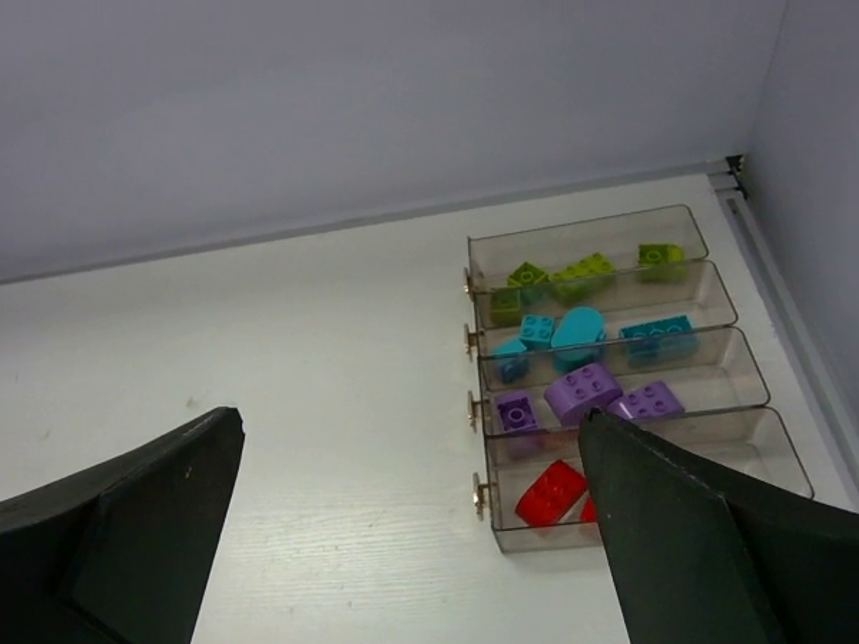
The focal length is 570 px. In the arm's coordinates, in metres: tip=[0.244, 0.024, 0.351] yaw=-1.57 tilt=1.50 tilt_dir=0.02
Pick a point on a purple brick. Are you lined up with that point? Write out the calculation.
Purple brick: at (589, 387)
Where the gripper would land if lowered vertically: (520, 641)
Gap right in the image ≈ 0.083 m
Gap up in the image ≈ 0.192 m
Image right, in the arm's axes = (cos(yaw), sin(yaw)) = (cos(-1.57), sin(-1.57)) = (0.001, -1.000)
Image up, in the arm's axes = (-sin(yaw), cos(yaw)) = (1.000, 0.001)
Move = gap right · image right + gap up · image up = 0.083 · (0.001, -1.000) + 0.192 · (1.000, 0.001) = (0.192, -0.083) m
Goal = tip + move = (0.244, 0.024) + (0.192, -0.083) = (0.436, -0.059) m
Length of the move = √(0.192² + (-0.083)²) = 0.209 m
Lined up (within 0.02 m)? 0.209 ≥ 0.02, so no
